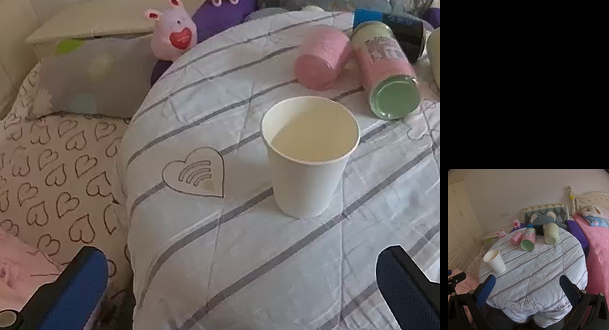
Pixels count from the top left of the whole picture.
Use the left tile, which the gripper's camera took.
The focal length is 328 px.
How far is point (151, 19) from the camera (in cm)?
66.8
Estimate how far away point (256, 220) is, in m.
0.285
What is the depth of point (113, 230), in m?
0.779
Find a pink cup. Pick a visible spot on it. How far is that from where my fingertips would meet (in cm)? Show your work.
Where the fingertips would meet: pixel (239, 241), depth ≈ 13.1 cm
Pink cup: pixel (319, 64), depth ≈ 37.3 cm
Forward = object depth - fingertip depth = 37.3 - 13.1 = 24.2 cm
Right of the fingertips ≈ 9.6 cm
Down from the fingertips ≈ -14.4 cm
Distance = √(forward² + right² + down²) = √(24.2² + 9.6² + (-14.4)²) = 29.8 cm
